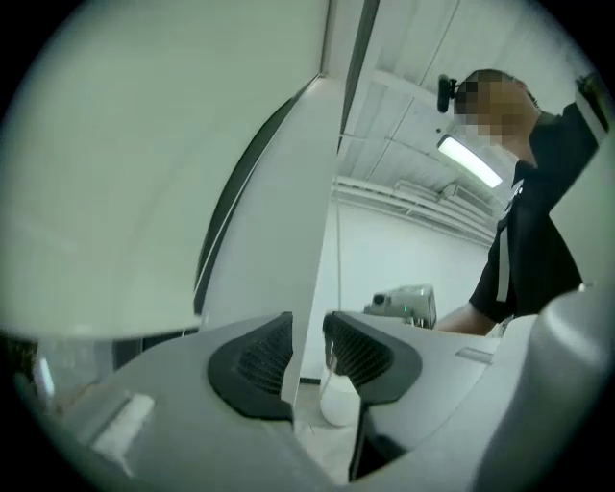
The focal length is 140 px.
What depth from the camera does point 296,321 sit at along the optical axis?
265 millimetres

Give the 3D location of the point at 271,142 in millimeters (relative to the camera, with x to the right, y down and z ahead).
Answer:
(-125, -345, 429)

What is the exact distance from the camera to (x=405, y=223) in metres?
2.13

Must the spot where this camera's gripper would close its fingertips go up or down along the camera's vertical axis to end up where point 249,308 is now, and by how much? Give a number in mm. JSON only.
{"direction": "down", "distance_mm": 80}

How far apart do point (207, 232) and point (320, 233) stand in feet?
0.83

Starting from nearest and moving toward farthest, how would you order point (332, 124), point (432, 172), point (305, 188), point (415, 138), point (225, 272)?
1. point (225, 272)
2. point (305, 188)
3. point (332, 124)
4. point (415, 138)
5. point (432, 172)

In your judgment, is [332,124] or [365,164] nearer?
[332,124]

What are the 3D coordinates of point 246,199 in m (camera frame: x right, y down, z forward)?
(-0.160, -0.115, 0.352)

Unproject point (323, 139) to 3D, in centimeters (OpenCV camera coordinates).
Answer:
(5.3, -36.1, 43.9)

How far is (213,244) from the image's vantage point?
290 millimetres

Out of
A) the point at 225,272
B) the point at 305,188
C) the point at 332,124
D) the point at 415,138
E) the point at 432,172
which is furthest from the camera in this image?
the point at 432,172

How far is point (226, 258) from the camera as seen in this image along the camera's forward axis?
301mm

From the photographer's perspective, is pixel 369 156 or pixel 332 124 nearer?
pixel 332 124

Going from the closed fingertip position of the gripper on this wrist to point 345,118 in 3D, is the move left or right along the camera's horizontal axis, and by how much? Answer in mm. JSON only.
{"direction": "right", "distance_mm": 368}

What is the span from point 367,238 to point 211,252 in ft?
6.72

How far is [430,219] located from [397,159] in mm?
1277

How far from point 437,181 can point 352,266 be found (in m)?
1.80

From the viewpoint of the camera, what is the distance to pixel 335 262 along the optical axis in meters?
1.88

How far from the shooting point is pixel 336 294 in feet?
5.75

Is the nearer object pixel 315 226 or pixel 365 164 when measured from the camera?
pixel 315 226

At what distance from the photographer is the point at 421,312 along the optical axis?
0.14 m

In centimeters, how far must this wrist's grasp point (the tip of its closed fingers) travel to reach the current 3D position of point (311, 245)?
21.4

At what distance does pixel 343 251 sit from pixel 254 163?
1745 mm

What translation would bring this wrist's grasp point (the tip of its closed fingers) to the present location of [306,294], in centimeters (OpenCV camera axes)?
(-1.2, 5.0, 17.4)

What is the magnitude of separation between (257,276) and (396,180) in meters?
2.32

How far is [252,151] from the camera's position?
0.36 meters

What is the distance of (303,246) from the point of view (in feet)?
1.04
